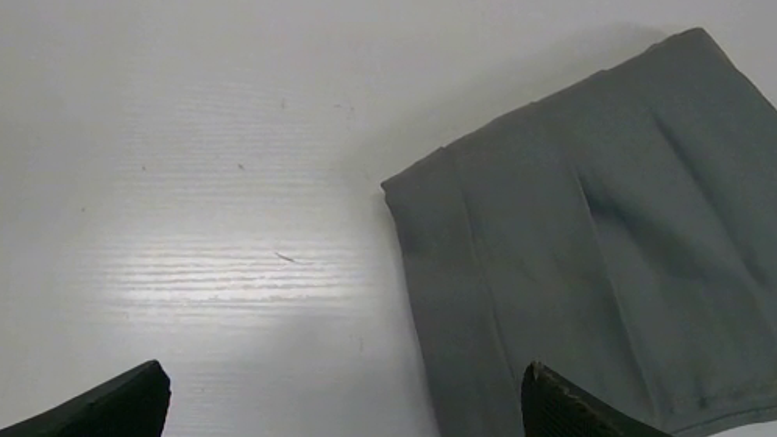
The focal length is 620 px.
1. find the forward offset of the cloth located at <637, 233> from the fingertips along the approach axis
Roughly 155 mm ahead of the tips.
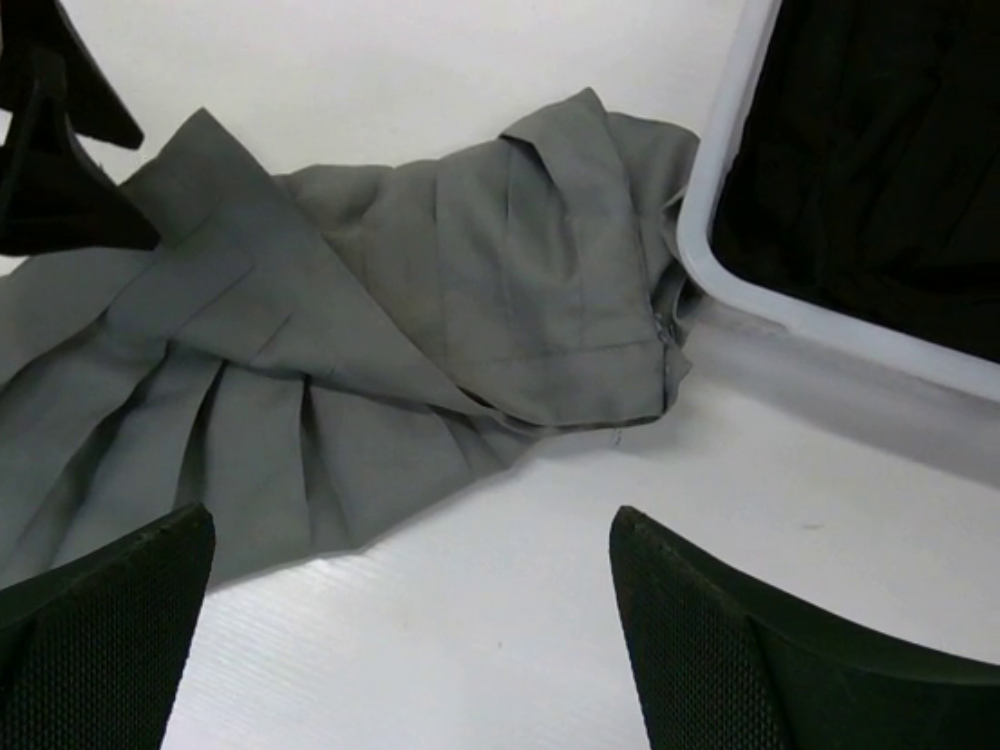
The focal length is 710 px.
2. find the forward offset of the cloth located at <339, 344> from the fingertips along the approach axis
Roughly 198 mm ahead of the tips.
